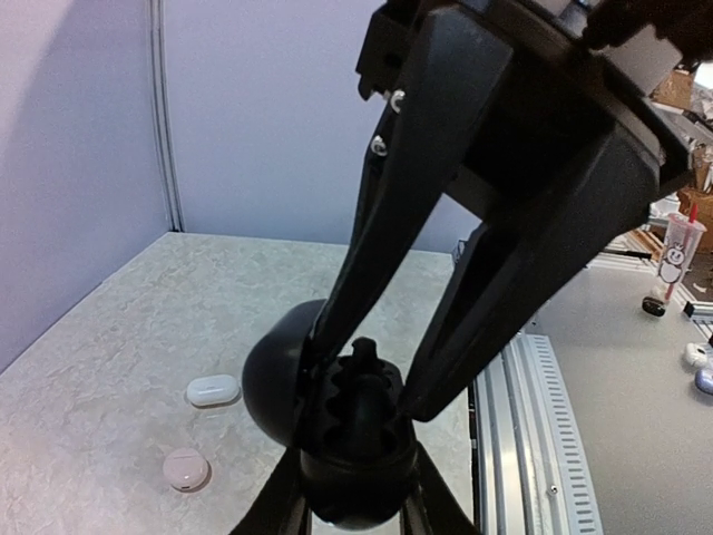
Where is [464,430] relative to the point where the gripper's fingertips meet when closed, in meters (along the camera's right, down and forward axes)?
(0.129, 0.144, 0.308)

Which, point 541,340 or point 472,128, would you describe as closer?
point 472,128

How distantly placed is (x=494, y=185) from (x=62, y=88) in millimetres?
767

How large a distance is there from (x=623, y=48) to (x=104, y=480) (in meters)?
0.514

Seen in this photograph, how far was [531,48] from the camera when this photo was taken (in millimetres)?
68

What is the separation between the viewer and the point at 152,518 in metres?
0.281

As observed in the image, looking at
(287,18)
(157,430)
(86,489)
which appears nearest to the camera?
(86,489)

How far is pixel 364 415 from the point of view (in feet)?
0.243

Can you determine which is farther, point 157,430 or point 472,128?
point 157,430

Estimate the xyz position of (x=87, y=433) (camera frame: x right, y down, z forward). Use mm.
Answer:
(-331, 212, 359)

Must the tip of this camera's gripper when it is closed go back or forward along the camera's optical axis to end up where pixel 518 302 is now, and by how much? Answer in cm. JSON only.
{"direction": "back", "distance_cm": 2.2}

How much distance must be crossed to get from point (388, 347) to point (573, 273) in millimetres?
480

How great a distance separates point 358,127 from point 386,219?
751 millimetres

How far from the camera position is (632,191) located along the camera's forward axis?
0.067 metres

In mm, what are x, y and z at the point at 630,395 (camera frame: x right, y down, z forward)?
(395, 189, 420)

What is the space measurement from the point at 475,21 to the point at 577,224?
0.156 feet

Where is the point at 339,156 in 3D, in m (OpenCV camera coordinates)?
(-0.031, -0.232, 0.806)

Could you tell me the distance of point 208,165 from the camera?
2.858 ft

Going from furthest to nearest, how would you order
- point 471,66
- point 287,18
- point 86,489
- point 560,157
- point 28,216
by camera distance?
point 287,18, point 28,216, point 86,489, point 560,157, point 471,66

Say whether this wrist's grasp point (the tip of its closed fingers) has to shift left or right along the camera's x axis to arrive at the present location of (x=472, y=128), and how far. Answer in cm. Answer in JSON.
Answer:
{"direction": "right", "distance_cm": 2.3}

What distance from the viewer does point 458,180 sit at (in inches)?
4.70

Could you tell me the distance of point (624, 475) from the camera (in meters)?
0.312

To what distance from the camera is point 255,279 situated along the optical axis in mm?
699

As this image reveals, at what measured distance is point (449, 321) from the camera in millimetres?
93

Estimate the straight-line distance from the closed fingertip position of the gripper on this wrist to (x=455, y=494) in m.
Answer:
0.315

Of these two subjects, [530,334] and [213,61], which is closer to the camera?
[530,334]

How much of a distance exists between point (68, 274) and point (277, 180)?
1.669 ft
